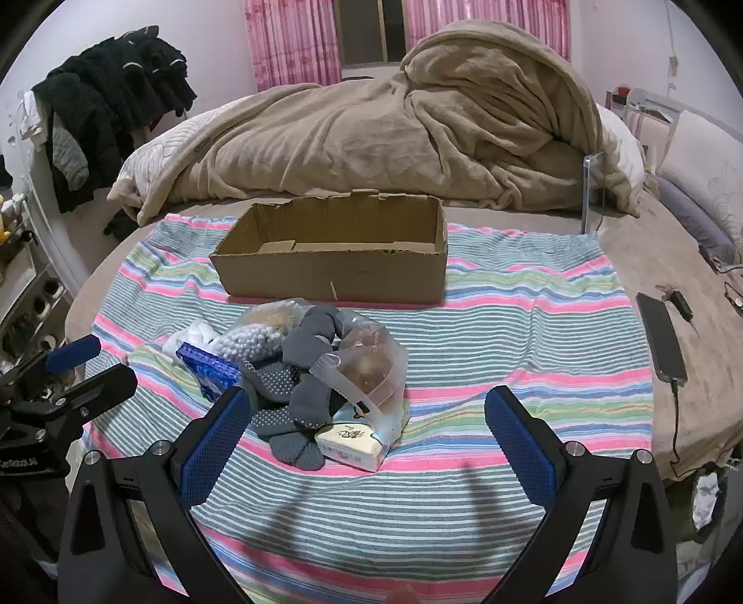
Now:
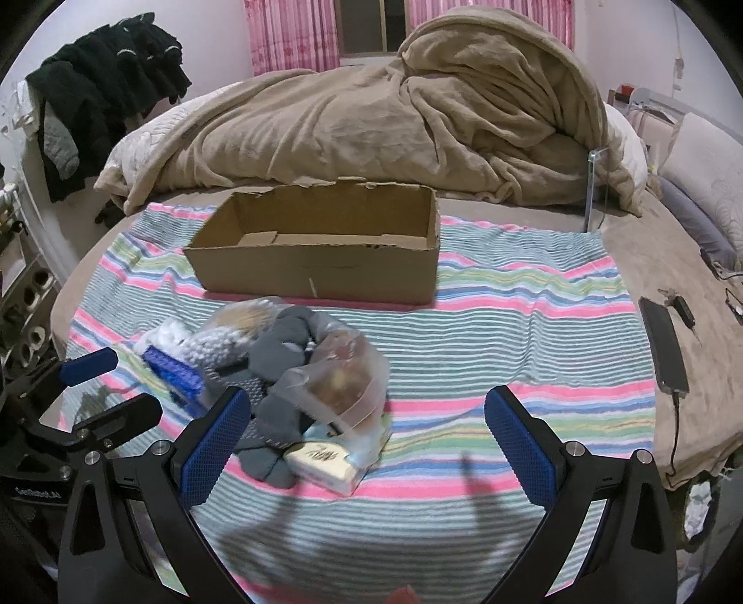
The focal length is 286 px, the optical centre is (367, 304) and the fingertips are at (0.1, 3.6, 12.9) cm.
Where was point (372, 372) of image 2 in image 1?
[393, 359]
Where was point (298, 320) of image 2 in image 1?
[326, 316]
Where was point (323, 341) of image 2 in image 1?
[348, 334]
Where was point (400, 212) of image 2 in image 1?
[410, 220]
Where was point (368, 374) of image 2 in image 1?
[390, 360]
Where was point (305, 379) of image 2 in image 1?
[337, 362]
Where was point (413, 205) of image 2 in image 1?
[421, 214]
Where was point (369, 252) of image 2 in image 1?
[385, 257]
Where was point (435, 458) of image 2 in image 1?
[451, 435]
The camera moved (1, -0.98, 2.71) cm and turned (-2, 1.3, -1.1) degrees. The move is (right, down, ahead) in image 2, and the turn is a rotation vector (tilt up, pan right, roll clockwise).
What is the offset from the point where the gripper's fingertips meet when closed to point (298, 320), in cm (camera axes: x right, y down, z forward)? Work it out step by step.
Match in image 1: (326, 316)
Lens distortion: small
Corrected for the turn = (326, 316) rotated by (2, -1.3, 1.1) degrees = (319, 305)
Shift in x = 319 - 298 = 21 px
Pixels from centre = 319 - 367 = -48 px
Depth = (focal length × move right - pixels from centre × move ahead) / shift = (286 × 1 - (-48) × 2.71) / 21 = (286 - (-130.08)) / 21 = 416.08 / 21 = 19.8 cm
Right of the camera = (x - centre x) × depth / focal length = (298 - 367) × 19.8 / 286 = -4.8 cm
Down from the camera = (y - centre y) × depth / focal length = (320 - 304) × 19.8 / 286 = 1.1 cm
From the fingertips = (right, down, depth) - fingertips = (-4.8, 1.1, 19.8) - (0.1, 3.6, 12.9) = (-4.9, -2.5, 6.9) cm
If I closed now, would that point be between the fingertips? no
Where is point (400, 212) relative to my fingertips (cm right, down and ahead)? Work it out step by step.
Match in image 1: (410, 220)
Lens distortion: small
Corrected for the turn = (410, 220) rotated by (2, -1.3, 1.1) degrees = (406, 210)
Shift in x = 406 - 400 = 6 px, too small to triangulate
Depth ≈ 31.7 cm
Right of the camera ≈ 3.8 cm
Down from the camera ≈ -10.6 cm
From the fingertips = (right, down, depth) - fingertips = (3.8, -10.6, 31.7) - (0.1, 3.6, 12.9) = (3.7, -14.2, 18.8) cm
If I closed now, would that point be between the fingertips? no
